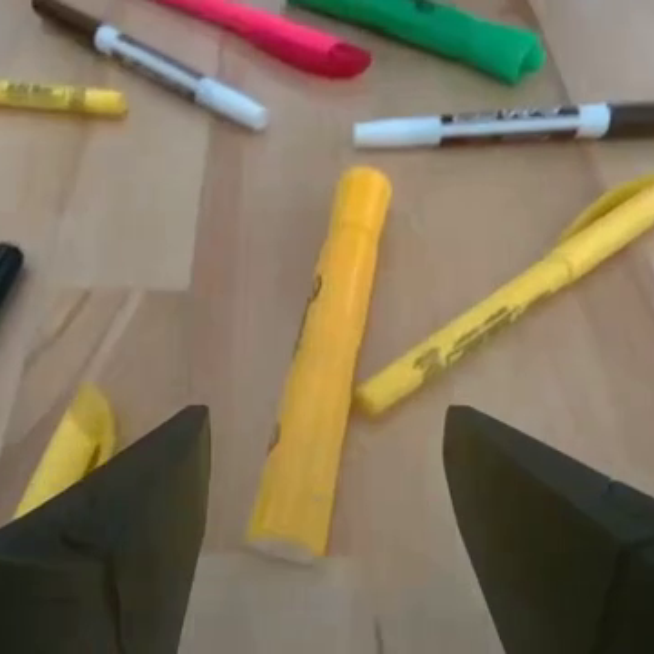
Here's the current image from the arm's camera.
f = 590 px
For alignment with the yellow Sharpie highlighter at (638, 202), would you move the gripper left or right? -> right
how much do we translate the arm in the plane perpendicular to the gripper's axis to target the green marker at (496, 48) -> 7.4 cm right / 7.8 cm up
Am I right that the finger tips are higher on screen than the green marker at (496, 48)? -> no
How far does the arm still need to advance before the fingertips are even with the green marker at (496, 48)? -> 15.2 cm
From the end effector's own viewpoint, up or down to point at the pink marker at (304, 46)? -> up
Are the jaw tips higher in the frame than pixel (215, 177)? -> no
